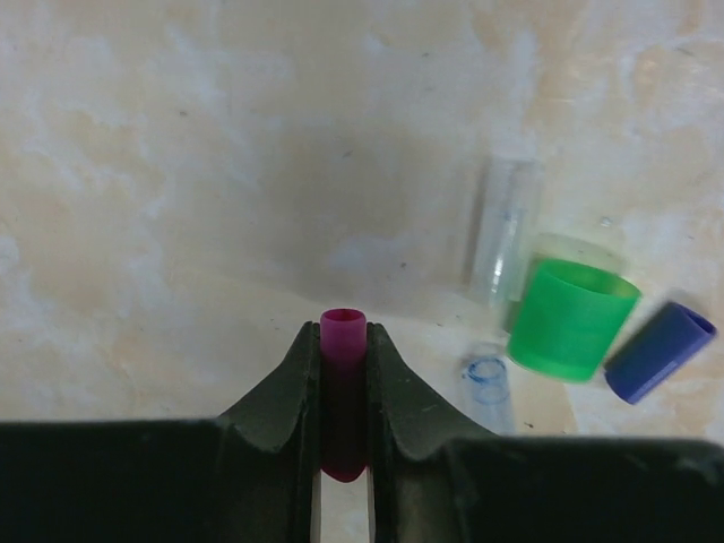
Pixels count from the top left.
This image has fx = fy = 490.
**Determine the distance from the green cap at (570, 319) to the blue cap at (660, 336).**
approximately 2.7 centimeters

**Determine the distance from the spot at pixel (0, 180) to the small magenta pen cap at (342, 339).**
approximately 14.5 centimeters

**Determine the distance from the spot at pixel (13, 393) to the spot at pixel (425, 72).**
approximately 23.3 centimeters

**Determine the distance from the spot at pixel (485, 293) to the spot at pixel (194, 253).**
approximately 9.7 centimeters

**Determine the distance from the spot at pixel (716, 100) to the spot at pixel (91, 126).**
approximately 17.2 centimeters

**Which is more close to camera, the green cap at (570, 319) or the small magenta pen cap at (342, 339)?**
the small magenta pen cap

